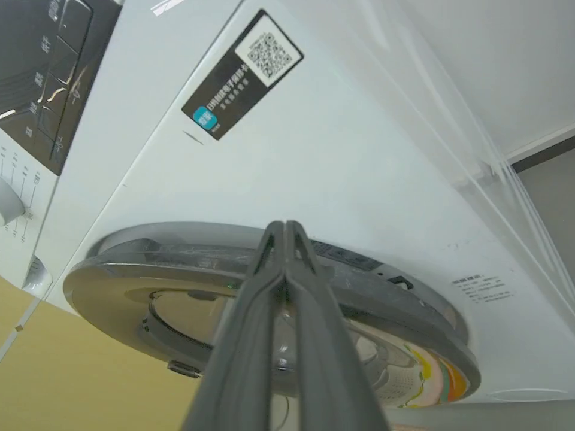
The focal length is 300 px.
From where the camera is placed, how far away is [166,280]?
8.43 inches

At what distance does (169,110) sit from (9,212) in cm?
21.9

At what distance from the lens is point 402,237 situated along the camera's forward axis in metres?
0.202

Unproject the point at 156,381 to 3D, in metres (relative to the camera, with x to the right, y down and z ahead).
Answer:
(-0.460, 0.581, 1.013)

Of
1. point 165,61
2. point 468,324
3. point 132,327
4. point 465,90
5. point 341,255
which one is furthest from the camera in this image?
point 465,90

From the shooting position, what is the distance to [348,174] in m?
0.168

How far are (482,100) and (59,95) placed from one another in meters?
0.723

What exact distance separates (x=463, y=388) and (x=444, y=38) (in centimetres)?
56.6

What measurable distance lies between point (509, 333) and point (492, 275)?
0.125 meters

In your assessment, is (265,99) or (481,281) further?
(481,281)

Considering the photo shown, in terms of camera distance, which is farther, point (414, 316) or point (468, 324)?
point (468, 324)

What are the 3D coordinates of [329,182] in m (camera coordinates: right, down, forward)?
(0.024, -0.020, 0.175)

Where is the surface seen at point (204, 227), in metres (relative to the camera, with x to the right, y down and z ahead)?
(-0.064, 0.009, 0.225)

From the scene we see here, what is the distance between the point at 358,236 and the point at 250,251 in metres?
0.078

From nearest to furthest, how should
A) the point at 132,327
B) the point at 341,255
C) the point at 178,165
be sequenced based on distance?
the point at 178,165 → the point at 341,255 → the point at 132,327

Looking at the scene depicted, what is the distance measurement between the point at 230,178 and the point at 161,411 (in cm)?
115.1

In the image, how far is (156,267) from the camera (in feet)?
0.685

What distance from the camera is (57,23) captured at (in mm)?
134

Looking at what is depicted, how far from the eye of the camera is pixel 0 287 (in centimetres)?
81.8

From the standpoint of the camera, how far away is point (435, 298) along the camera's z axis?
244mm

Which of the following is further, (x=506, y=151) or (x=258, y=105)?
(x=506, y=151)

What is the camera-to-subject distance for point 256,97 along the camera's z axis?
14.2cm

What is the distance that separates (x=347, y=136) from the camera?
14.9 centimetres
